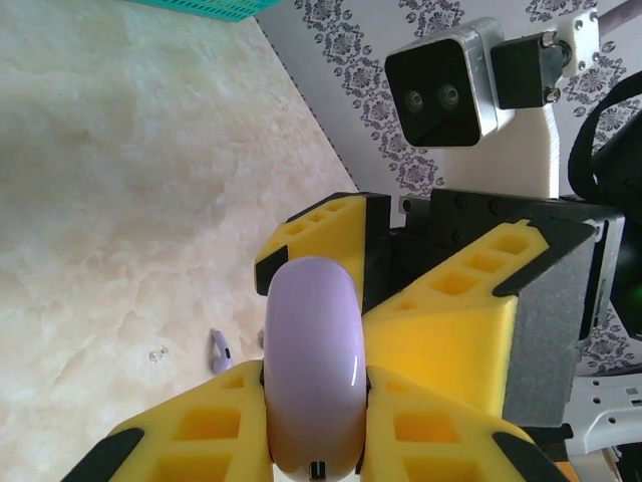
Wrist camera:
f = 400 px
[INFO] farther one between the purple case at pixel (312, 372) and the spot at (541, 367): The spot at (541, 367).
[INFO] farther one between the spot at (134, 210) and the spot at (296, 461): The spot at (134, 210).
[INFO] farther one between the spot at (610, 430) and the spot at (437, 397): The spot at (610, 430).
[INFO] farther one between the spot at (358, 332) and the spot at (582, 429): The spot at (582, 429).
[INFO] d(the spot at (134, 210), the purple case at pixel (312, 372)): 9.5 in.
